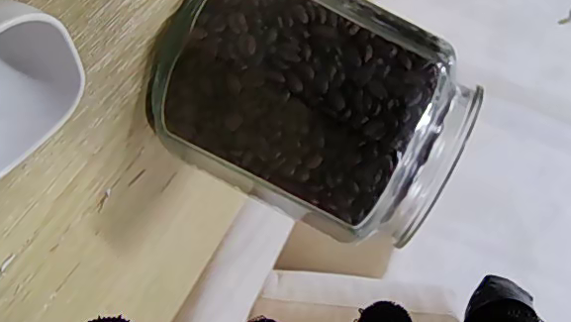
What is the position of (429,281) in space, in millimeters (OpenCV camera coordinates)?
(164, 136, 595)

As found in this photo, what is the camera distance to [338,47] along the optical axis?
241 mm

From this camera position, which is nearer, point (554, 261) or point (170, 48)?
point (170, 48)

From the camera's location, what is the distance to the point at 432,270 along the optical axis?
1.973 feet

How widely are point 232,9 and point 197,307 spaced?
0.419 meters

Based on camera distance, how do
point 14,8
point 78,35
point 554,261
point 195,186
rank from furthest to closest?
point 554,261, point 195,186, point 78,35, point 14,8

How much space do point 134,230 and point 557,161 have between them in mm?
564

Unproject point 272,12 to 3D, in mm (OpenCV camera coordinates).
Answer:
(-5, -66, 245)

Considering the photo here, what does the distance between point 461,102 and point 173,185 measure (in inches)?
7.93

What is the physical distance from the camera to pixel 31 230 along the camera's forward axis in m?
0.229

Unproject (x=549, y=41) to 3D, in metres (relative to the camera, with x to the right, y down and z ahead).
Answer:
(0.414, -0.188, 0.792)

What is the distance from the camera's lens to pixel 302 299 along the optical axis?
592mm

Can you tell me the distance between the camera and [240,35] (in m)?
0.243

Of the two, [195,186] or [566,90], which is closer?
[195,186]

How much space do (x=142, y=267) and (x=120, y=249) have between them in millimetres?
64

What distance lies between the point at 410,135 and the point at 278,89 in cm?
6.1

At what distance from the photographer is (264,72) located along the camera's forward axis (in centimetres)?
23.9

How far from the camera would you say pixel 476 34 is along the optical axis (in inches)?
31.25

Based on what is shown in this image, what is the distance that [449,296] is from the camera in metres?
0.581

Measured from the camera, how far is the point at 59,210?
9.54 inches

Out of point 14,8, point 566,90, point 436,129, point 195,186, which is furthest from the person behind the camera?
point 566,90

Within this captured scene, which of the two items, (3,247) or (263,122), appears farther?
(263,122)

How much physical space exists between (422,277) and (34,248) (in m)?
0.451
